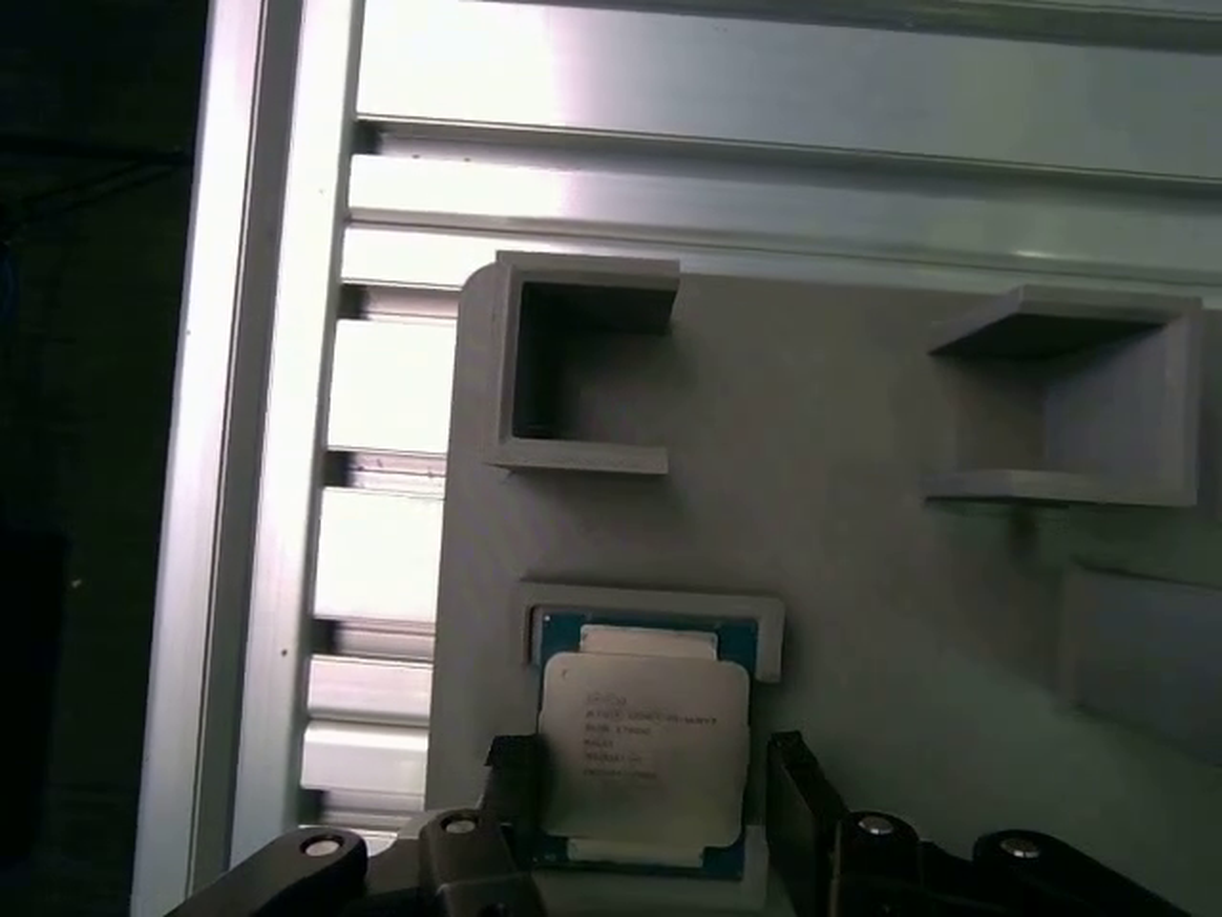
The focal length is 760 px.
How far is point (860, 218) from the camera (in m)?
0.182
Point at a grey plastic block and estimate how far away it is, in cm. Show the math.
Position in the image: (1075, 383)
Opposite edges: (949, 391), (1199, 400)
Span in pixels = sqrt((1199 - 949)^2 + (400 - 391)^2) = 250 px
Physical span: about 4.8 cm
Depth = focal length * physical span / span in pixels = 760 * 4.8 / 250 = 14.6 cm
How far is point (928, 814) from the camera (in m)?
0.170
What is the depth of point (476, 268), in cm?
18.2
